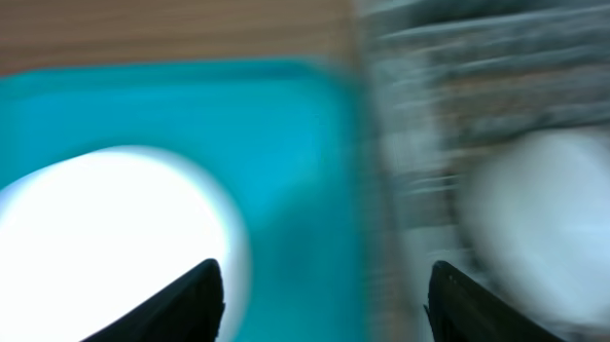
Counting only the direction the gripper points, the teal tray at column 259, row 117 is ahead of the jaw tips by 7.6 inches.
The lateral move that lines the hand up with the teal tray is 2.2 inches to the left.
